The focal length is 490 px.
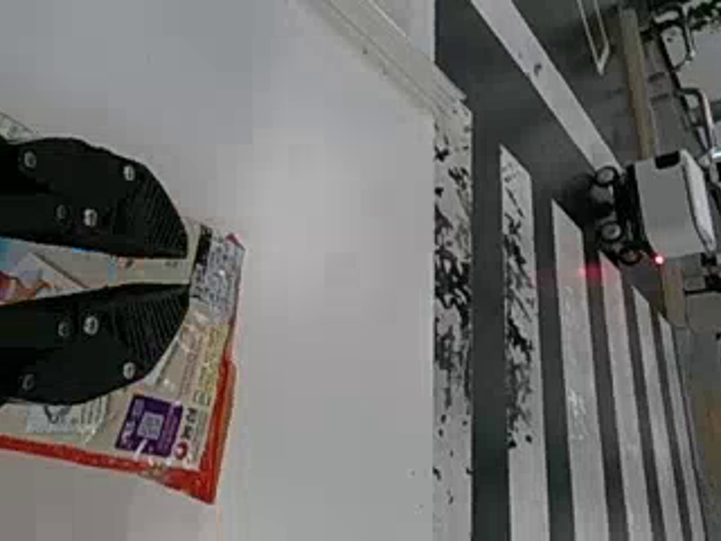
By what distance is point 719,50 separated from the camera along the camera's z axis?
8.76m

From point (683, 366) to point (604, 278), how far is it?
2607 mm

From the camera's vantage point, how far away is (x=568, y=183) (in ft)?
12.05

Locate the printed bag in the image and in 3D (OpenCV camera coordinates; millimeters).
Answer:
(194, 406), at (-88, 73, 257)

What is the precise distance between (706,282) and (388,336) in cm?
694.4

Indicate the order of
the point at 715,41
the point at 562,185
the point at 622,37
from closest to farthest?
1. the point at 562,185
2. the point at 622,37
3. the point at 715,41

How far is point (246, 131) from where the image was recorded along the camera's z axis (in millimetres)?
397

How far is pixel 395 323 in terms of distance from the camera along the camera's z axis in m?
0.50

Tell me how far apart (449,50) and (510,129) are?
0.69 metres

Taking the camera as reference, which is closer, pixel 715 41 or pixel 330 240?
pixel 330 240

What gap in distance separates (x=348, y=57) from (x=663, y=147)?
24.454 feet

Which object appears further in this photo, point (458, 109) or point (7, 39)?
point (458, 109)

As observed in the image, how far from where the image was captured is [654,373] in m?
4.56

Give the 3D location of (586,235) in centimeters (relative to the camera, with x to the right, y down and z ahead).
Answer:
(170.4, -26.4, 375.0)

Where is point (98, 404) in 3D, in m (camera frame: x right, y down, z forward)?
(-0.121, 0.062, 0.220)

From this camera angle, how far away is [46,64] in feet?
0.93

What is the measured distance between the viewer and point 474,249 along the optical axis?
2.33 metres

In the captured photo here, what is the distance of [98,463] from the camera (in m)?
0.22
